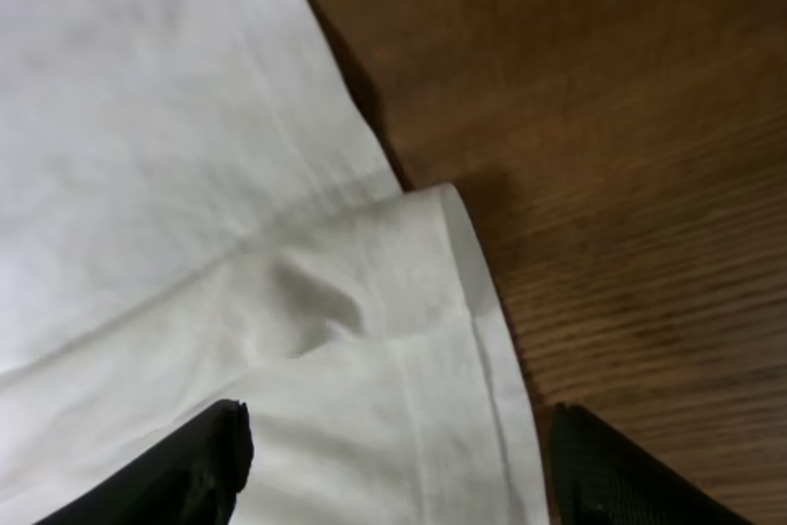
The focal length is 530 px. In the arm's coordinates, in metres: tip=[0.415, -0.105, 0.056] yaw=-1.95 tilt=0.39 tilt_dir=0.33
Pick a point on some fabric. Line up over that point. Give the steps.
Fabric: pixel (163, 251)
Where the gripper would land: (459, 318)
Offset right in the image: about -0.107 m
Offset up in the image: about 0.014 m
Image right, in the arm's axes = (cos(yaw), sin(yaw)) = (cos(-1.95), sin(-1.95)) = (-0.370, -0.929)
Image up, in the arm's axes = (-sin(yaw), cos(yaw)) = (0.929, -0.370)
Move = offset right * image right + offset up * image up = -0.107 * (-0.370, -0.929) + 0.014 * (0.929, -0.370) = (0.053, 0.094) m
New position = tip + move = (0.415, -0.105) + (0.053, 0.094) = (0.468, -0.011) m
Length of the move = sqrt(0.053^2 + 0.094^2) = 0.108 m
Lined up already (within 0.02 m)? 0.108 >= 0.02, so no
